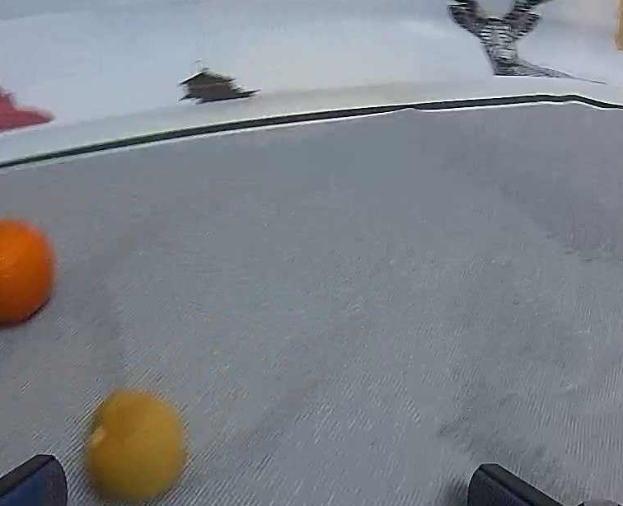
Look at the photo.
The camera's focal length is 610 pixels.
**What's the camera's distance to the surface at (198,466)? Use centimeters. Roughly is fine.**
14 cm.

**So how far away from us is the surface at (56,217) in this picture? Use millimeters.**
239 mm.

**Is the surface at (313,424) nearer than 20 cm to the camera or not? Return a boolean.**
True

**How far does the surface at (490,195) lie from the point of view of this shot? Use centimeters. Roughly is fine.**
27 cm.

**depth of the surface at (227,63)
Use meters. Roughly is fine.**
0.38 m.

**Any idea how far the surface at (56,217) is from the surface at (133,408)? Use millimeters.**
132 mm.

